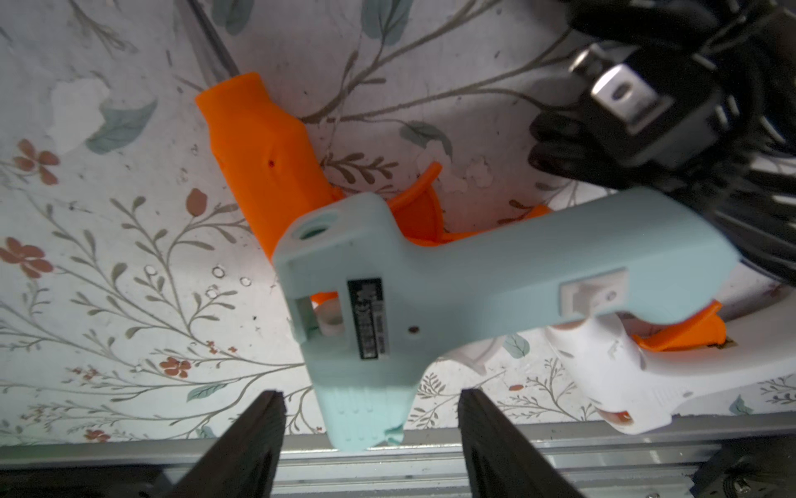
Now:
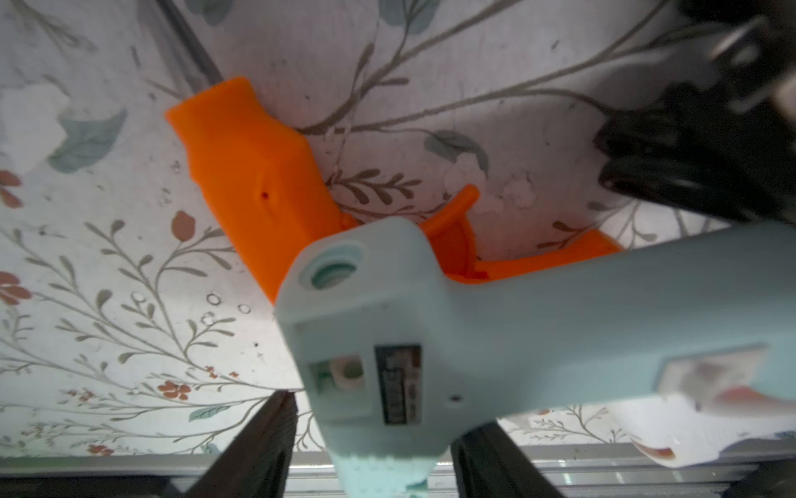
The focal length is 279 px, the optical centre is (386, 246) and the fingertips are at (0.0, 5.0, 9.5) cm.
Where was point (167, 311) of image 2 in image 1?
[175, 284]
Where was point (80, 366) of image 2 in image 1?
[89, 341]
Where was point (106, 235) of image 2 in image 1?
[128, 210]
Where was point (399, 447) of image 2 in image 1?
[374, 379]
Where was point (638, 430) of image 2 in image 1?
[596, 393]
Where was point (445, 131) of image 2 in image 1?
[415, 121]
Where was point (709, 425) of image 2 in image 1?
[655, 385]
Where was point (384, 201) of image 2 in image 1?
[368, 181]
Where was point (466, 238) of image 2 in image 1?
[435, 213]
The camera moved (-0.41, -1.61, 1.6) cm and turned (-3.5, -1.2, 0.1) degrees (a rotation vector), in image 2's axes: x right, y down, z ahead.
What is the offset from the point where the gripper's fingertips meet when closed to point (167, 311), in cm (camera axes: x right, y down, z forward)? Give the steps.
Same point in image 1: (175, 284)
Lens distortion: small
With the camera's turn undone = (175, 284) rotated by (3.5, 1.2, -0.1) degrees = (185, 267)
Parallax in y = 267 - 311 = -44 px
Pixels from centre = 267 - 246 = 21 px
Depth = (focal length × move down - pixels from centre × move ahead) / parallax = (279 × (-1.61) - 21 × 1.6) / (-44) = (-449.19 - 33.6) / (-44) = -482.79 / (-44) = 11.0 cm
Right of the camera ≈ -8.6 cm
Down from the camera ≈ 2.4 cm
Offset = (right, down, depth) - fingertips = (-8.6, 2.4, 11.0) - (0.0, 5.0, 9.5) = (-8.6, -2.6, 1.5) cm
Between the fingers? no
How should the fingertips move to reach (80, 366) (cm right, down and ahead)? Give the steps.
Same point in image 1: (89, 341)
Lens distortion: small
With the camera's turn undone = (89, 341) rotated by (3.5, 1.2, -0.1) degrees = (107, 321)
Parallax in y = 321 - 366 = -45 px
Pixels from centre = 321 - 246 = 75 px
Depth = (focal length × move down - pixels from centre × move ahead) / parallax = (279 × (-1.61) - 75 × 1.6) / (-45) = (-449.19 - 120) / (-45) = -569.19 / (-45) = 12.6 cm
Right of the camera ≈ -13.9 cm
Down from the camera ≈ 5.1 cm
Offset = (right, down, depth) - fingertips = (-13.9, 5.1, 12.6) - (0.0, 5.0, 9.5) = (-13.9, 0.1, 3.1) cm
Between the fingers? no
